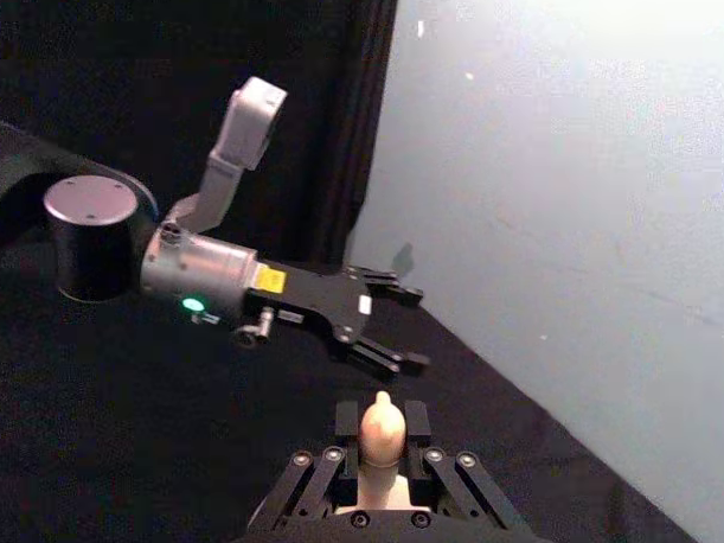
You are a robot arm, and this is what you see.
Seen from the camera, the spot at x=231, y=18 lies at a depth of 0.814 meters.
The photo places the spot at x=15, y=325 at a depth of 0.474 meters.
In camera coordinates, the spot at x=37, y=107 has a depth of 0.737 meters.
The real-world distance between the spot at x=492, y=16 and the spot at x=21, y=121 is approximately 0.750 meters.
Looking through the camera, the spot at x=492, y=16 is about 0.674 meters away.
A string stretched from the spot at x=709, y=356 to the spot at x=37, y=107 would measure 0.951 meters.
